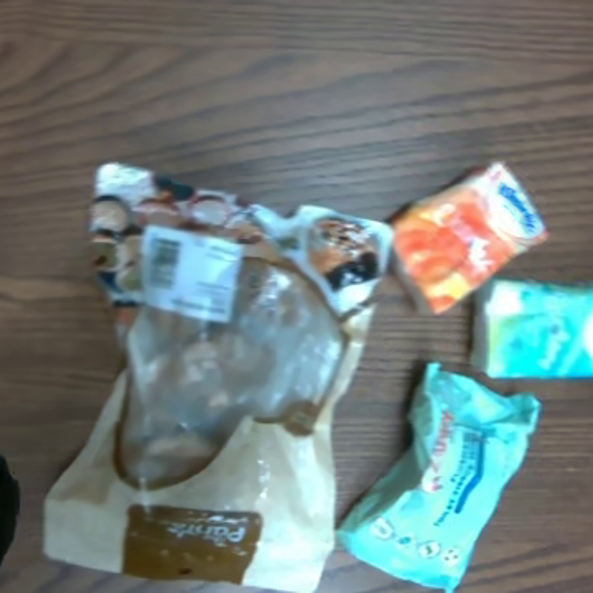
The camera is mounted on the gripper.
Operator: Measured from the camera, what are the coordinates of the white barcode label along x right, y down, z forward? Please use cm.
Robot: (-4.2, -1.4, 25.7)
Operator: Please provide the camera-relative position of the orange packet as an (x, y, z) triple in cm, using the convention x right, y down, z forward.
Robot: (9.5, -3.1, 27.3)
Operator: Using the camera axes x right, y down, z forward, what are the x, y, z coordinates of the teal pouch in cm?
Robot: (8.4, 9.3, 27.5)
